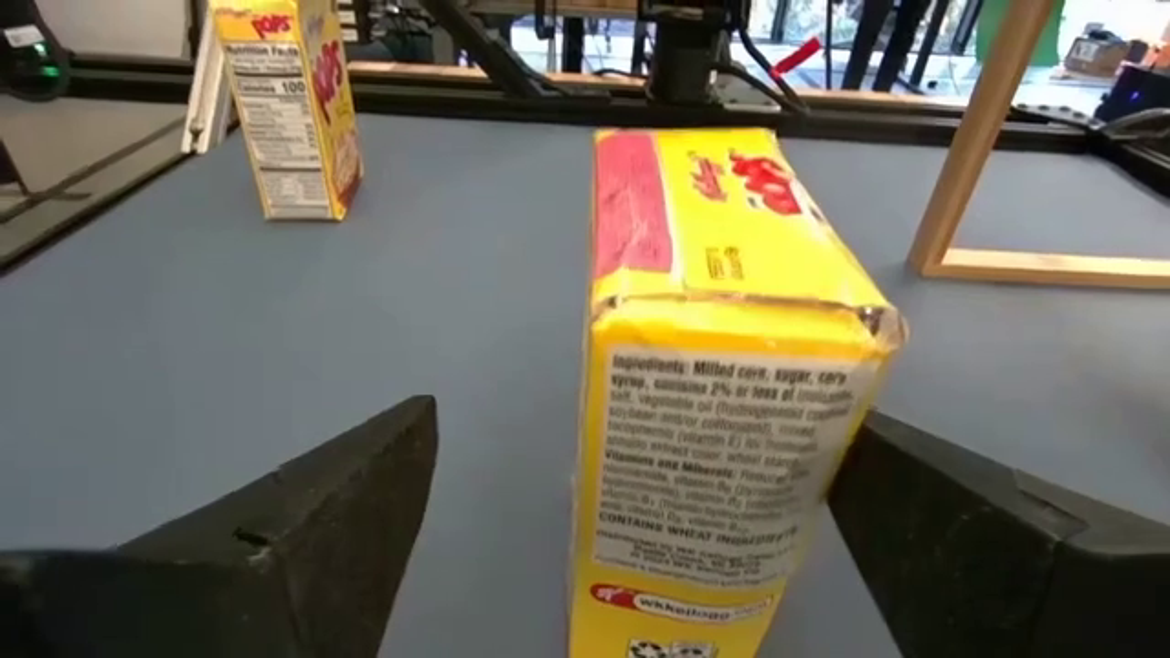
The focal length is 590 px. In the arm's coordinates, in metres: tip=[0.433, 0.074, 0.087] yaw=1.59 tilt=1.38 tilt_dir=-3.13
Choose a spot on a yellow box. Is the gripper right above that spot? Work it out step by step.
Yellow box: pixel (750, 329)
Where the gripper would land: (639, 422)
Gap right in the image: about 0.011 m
Gap up in the image: about -0.018 m (as if seen from straight overhead; perspective puts the point's pixel above the landing spot)
Image right, in the arm's axes = (cos(yaw), sin(yaw)) = (cos(1.59), sin(1.59)) = (-0.019, 1.000)
Image up, in the arm's axes = (-sin(yaw), cos(yaw)) = (-1.000, -0.019)
Move = gap right * image right + gap up * image up = 0.011 * (-0.019, 1.000) + (-0.018) * (-1.000, -0.019) = (0.018, 0.011) m
New position = tip + move = (0.433, 0.074) + (0.018, 0.011) = (0.451, 0.085) m
Length of the move = sqrt(0.018^2 + 0.011^2) = 0.021 m
Lined up (within 0.02 m)? 0.021 >= 0.02, so no
